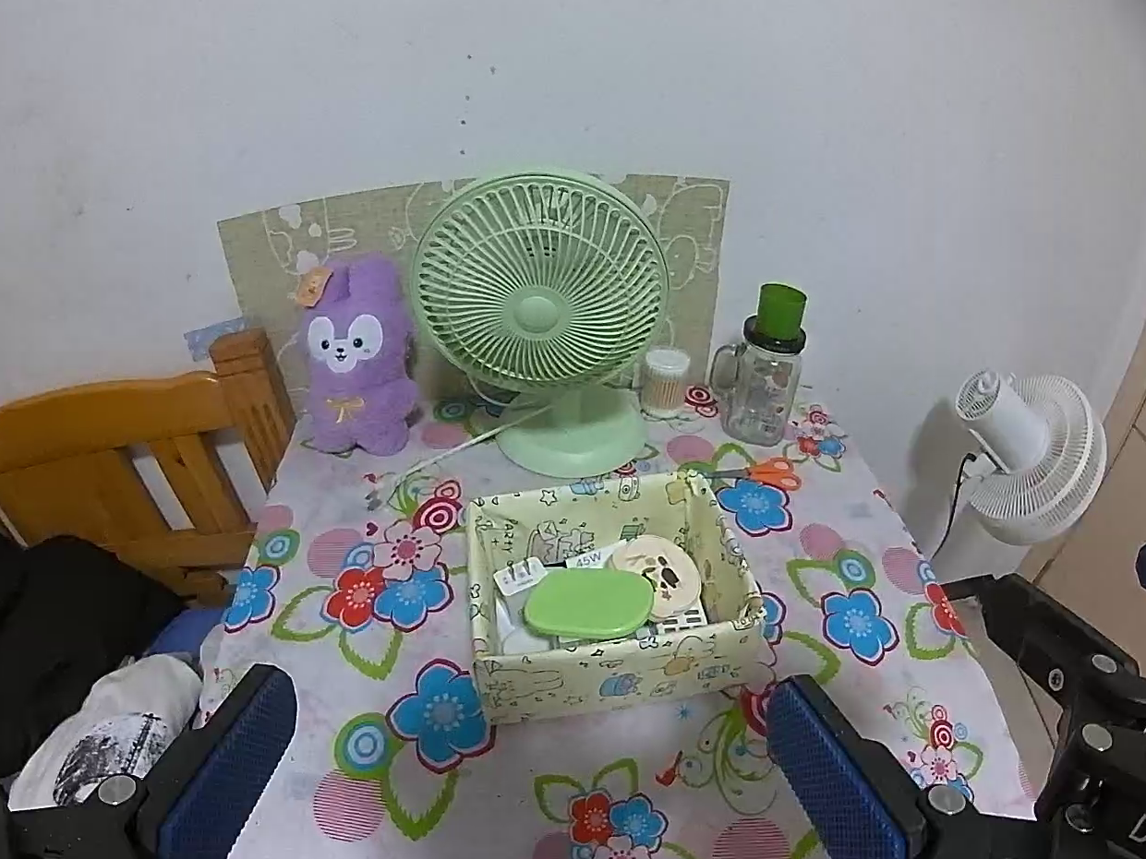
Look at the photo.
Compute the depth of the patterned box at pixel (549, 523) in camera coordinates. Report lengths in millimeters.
461 mm

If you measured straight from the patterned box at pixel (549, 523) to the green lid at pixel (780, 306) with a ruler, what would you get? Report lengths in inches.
13.2 in

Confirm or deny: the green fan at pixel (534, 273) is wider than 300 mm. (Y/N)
N

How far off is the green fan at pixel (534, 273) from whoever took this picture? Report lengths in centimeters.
40.6 cm

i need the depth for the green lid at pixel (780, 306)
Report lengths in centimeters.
52.0 cm

